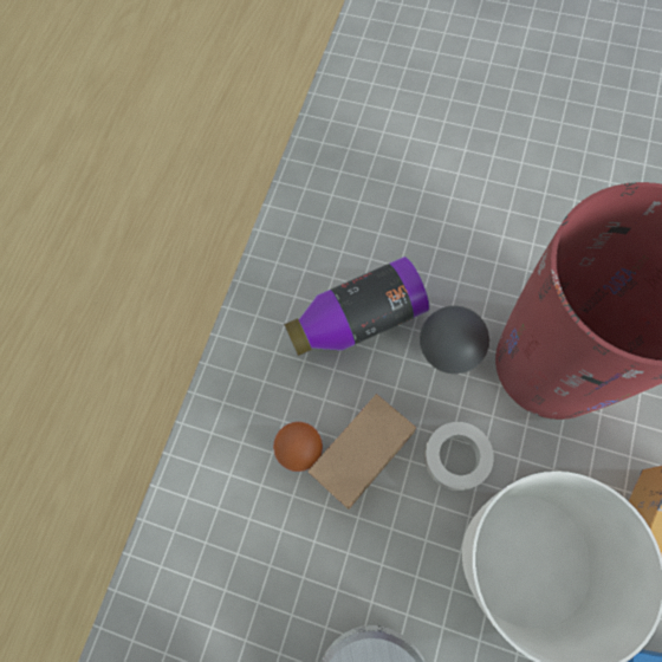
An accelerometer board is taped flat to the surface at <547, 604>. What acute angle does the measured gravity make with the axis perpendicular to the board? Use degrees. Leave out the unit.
0

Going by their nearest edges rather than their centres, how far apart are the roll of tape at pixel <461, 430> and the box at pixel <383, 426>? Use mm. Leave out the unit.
13

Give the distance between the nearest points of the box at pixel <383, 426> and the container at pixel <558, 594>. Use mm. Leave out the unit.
74

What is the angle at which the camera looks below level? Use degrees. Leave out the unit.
71

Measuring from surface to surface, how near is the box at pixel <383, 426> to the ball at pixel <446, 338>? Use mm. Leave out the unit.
48

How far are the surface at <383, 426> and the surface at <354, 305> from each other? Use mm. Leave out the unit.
99

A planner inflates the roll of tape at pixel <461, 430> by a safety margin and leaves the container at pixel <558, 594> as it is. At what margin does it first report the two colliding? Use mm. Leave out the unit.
14

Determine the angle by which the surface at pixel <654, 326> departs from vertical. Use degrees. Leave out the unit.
3

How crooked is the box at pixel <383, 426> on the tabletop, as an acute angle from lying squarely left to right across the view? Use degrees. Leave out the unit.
48

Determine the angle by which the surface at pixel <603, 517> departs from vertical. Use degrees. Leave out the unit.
5

